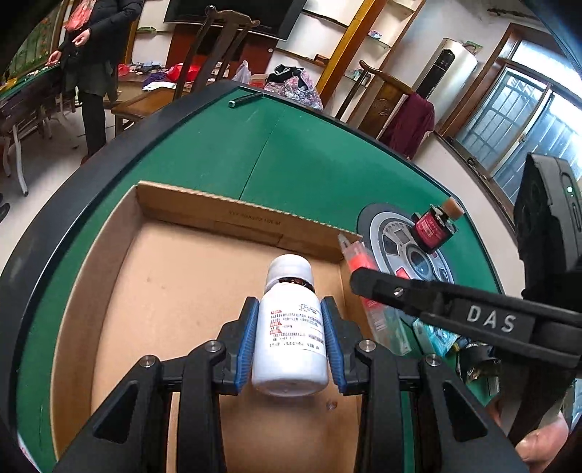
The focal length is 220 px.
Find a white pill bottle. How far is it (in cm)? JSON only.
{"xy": [290, 360], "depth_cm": 8.3}
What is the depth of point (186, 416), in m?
0.044
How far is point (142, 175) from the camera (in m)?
0.196
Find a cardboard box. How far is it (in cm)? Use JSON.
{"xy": [174, 261], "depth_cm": 15.6}
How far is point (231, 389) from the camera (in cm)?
6.4
